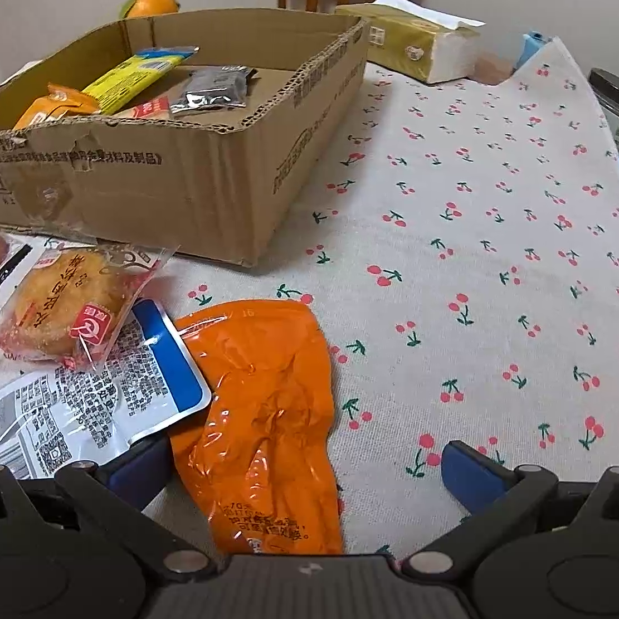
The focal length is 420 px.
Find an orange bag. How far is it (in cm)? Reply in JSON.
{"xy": [250, 459], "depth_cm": 13.4}
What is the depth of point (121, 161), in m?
0.15
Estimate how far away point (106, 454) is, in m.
0.14
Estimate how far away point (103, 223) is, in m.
0.19
